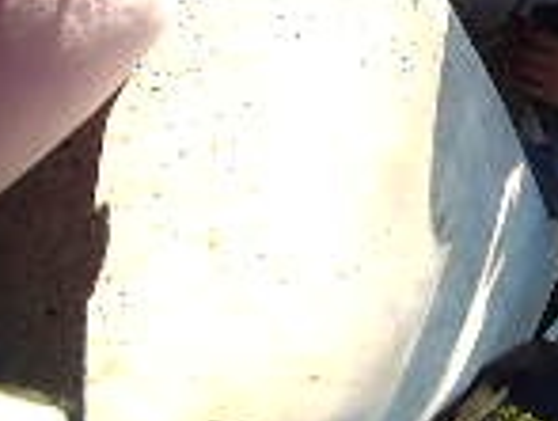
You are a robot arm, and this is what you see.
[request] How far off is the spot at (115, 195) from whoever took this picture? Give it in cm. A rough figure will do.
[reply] The camera is 10 cm from the spot at (115, 195).
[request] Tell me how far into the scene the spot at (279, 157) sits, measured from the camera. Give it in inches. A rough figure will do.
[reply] The spot at (279, 157) sits about 5 in away.
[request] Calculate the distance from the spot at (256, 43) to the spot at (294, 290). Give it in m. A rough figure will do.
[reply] That's roughly 0.11 m.
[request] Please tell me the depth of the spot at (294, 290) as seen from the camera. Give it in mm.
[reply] 143 mm or so.
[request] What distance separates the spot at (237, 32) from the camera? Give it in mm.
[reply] The camera is 94 mm from the spot at (237, 32).
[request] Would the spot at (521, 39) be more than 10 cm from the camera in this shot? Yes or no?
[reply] yes
